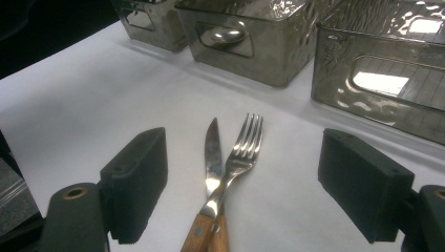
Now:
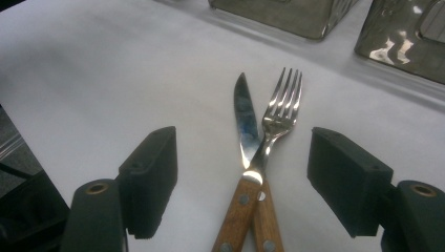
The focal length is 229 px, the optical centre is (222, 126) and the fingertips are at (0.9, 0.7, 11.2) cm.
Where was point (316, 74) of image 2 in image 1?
[278, 117]
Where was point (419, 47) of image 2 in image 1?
[359, 94]
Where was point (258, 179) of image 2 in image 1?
[213, 212]
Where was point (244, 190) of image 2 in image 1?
[198, 223]
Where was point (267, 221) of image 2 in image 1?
[219, 251]
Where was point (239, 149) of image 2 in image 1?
[205, 186]
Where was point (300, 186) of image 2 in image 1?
[255, 219]
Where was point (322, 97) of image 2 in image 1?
[281, 138]
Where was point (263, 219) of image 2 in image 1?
[216, 250]
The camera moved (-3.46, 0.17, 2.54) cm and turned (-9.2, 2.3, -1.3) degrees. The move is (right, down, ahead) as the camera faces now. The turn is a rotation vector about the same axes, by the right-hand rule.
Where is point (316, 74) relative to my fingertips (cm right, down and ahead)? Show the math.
In image 1: (278, 117)
Lens distortion: small
With the camera's turn undone = (278, 117) rotated by (9.2, -2.3, 1.3) degrees = (270, 81)
Disparity in x = 270 - 316 = -46 px
Pixels from centre = 270 - 222 = 48 px
Depth = (focal length · move right - pixels from centre · move ahead) / disparity = (229 · (-3.46) - 48 · 2.54) / (-46) = (-792.34 - 121.92) / (-46) = -914.26 / (-46) = 19.9 cm
Right of the camera = (x - centre x) · depth / focal length = (316 - 222) · 19.9 / 229 = 8.2 cm
Down from the camera = (y - centre y) · depth / focal length = (74 - 126) · 19.9 / 229 = -4.5 cm
Offset = (right, down, depth) - fingertips = (8.2, -4.5, 19.9) - (0.9, 0.7, 11.2) = (7.3, -5.2, 8.7) cm
Would closing now pinch that exact spot? no
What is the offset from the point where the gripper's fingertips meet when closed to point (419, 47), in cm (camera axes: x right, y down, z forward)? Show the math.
In image 1: (359, 94)
Lens distortion: small
With the camera's turn undone = (359, 94) rotated by (9.2, -2.3, 1.3) degrees = (352, 60)
Disparity in x = 352 - 419 = -67 px
Pixels from centre = 352 - 222 = 130 px
Depth = (focal length · move right - pixels from centre · move ahead) / disparity = (229 · (-3.46) - 130 · 2.54) / (-67) = (-792.34 - 330.2) / (-67) = -1122.54 / (-67) = 16.8 cm
Right of the camera = (x - centre x) · depth / focal length = (419 - 222) · 16.8 / 229 = 14.5 cm
Down from the camera = (y - centre y) · depth / focal length = (47 - 126) · 16.8 / 229 = -5.8 cm
Offset = (right, down, depth) - fingertips = (14.5, -5.8, 16.8) - (0.9, 0.7, 11.2) = (13.6, -6.5, 5.6) cm
Would closing now pinch that exact spot? no
